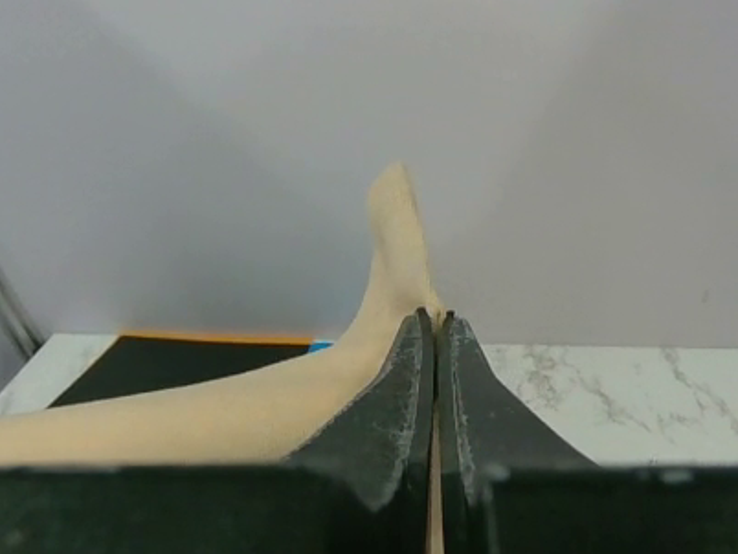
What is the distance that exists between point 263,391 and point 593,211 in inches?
23.40

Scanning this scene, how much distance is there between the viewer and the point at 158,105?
83.9cm

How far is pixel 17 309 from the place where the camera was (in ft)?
3.733

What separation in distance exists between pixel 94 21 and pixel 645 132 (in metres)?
0.597

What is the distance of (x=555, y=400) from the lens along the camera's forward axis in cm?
83.1

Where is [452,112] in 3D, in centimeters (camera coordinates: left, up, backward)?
(-8.8, 17.2, -74.0)

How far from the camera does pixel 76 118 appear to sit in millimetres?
884

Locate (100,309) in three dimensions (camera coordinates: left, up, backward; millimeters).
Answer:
(388, -45, -1097)

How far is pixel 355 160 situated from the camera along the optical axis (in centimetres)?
81.2

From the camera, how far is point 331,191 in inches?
33.34

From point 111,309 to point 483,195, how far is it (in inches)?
23.53

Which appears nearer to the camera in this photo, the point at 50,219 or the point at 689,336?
the point at 689,336

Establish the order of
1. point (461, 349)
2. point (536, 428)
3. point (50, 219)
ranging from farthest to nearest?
1. point (50, 219)
2. point (461, 349)
3. point (536, 428)

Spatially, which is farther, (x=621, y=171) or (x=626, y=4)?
(x=621, y=171)

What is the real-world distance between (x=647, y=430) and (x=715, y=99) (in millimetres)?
359

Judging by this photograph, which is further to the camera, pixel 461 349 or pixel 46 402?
pixel 46 402

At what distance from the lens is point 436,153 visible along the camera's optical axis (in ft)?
2.544

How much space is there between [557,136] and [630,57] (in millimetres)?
110

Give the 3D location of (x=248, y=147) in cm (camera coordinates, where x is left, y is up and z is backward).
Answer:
(13.7, 15.0, -84.2)

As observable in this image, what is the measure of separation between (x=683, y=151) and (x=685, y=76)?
81 mm

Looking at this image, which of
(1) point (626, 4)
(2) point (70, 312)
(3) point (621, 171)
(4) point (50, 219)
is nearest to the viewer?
(1) point (626, 4)

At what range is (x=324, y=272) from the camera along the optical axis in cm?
93.0

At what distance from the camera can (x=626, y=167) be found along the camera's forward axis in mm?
722
